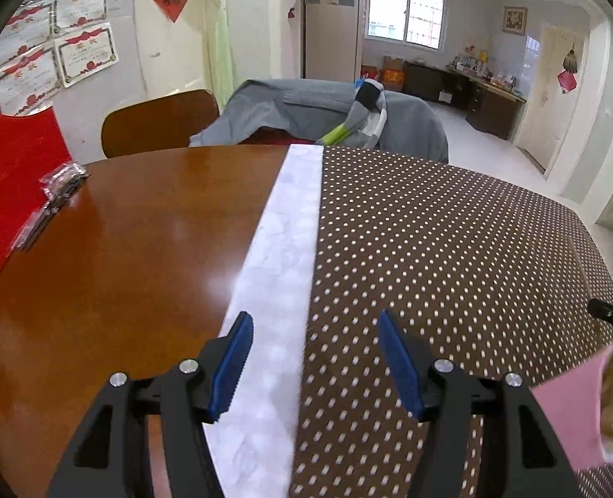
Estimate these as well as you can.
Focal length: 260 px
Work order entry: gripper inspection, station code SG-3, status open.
Give me the depth of the grey jacket near (312, 111).

44.6cm

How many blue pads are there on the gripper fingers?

There are two blue pads.

Is the chair near (159, 121) in front of the spot at (497, 287), as seen from the camera?

no

Seen from the camera, which is farther off, the spot at (285, 42) or the spot at (366, 337)?

the spot at (285, 42)

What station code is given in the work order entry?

SG-3

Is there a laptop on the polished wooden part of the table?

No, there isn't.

I'm trying to figure out if the spot at (334, 48) or the spot at (282, 318) is closer to the camera. Which?

the spot at (282, 318)

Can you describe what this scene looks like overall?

A large table in a home is seen from behind two dark gripper fingers with blue pads. One side of the table is glossy brown wood and the other is covered by a dark cloth with white dots, with a pale strip between them. Behind it are chairs, one draped with grey clothing, and a further room with a desk and a window.

